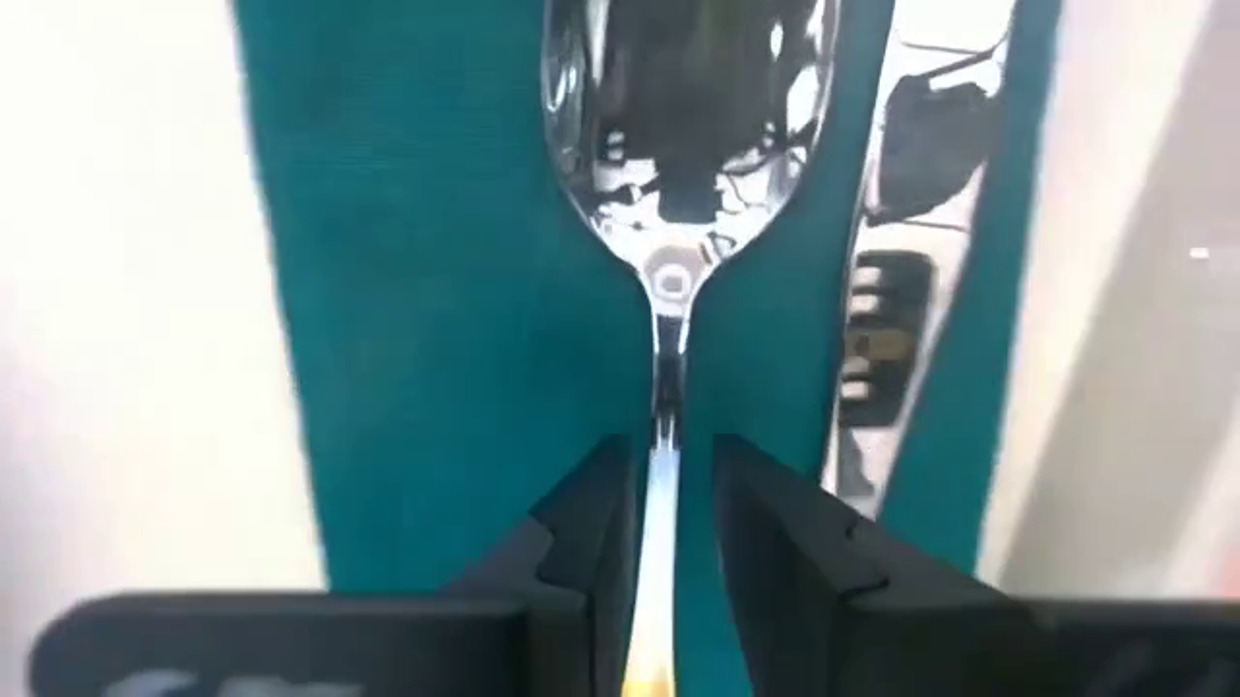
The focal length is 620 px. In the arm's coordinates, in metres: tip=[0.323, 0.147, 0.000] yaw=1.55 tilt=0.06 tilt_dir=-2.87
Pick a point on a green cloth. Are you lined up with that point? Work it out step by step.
Green cloth: at (467, 308)
Going straight down, the gripper lands at: (682, 452)
Gap right in the image ≈ -0.037 m
Gap up in the image ≈ 0.025 m
Image right, in the arm's axes = (cos(yaw), sin(yaw)) = (cos(1.55), sin(1.55)) = (0.021, 1.000)
Image up, in the arm's axes = (-sin(yaw), cos(yaw)) = (-1.000, 0.021)
Move = gap right × image right + gap up × image up = -0.037 × (0.021, 1.000) + 0.025 × (-1.000, 0.021) = (-0.026, -0.036) m
Goal = tip + move = (0.323, 0.147) + (-0.026, -0.036) = (0.297, 0.111) m
Length of the move = √((-0.026)² + (-0.036)²) = 0.044 m
Lined up (within 0.02 m)? 0.044 ≥ 0.02, so no
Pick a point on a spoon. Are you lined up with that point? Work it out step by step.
Spoon: at (686, 80)
Going straight down, the gripper lands at: (682, 452)
Gap right in the image ≈ -0.002 m
Gap up in the image ≈ 0.060 m
Image right, in the arm's axes = (cos(yaw), sin(yaw)) = (cos(1.55), sin(1.55)) = (0.021, 1.000)
Image up, in the arm's axes = (-sin(yaw), cos(yaw)) = (-1.000, 0.021)
Move = gap right × image right + gap up × image up = -0.002 × (0.021, 1.000) + 0.060 × (-1.000, 0.021) = (-0.060, -0.001) m
Goal = tip + move = (0.323, 0.147) + (-0.060, -0.001) = (0.263, 0.146) m
Length of the move = √((-0.060)² + (-0.001)²) = 0.060 m
Lined up (within 0.02 m)? 0.060 ≥ 0.02, so no
